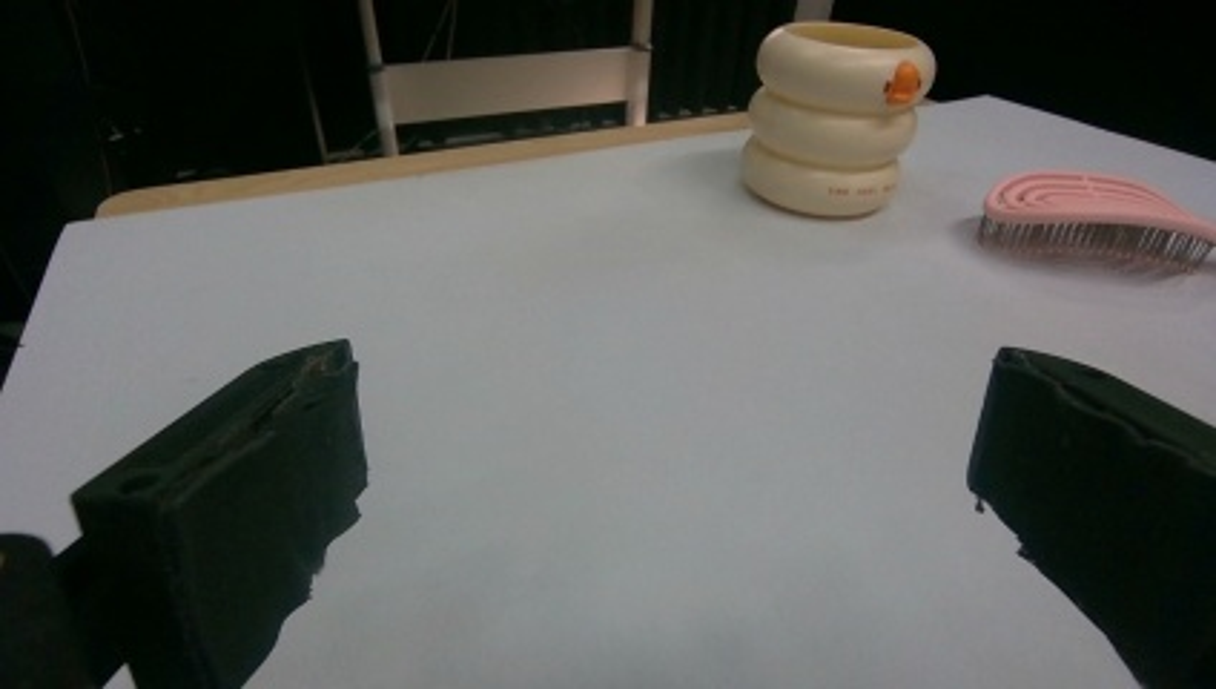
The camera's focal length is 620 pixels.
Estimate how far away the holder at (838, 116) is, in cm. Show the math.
True size ≈ 9.8 cm
Edge pixels: (749, 105), (913, 133)
Size in the image = √((913 − 749)² + (133 − 105)²) = 166 px
Distance from the camera = focal length × true size / size in the image = 620 × 9.8 / 166 = 36.6 cm
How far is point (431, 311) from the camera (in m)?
0.30
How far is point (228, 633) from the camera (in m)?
0.06
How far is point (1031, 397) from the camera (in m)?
0.08
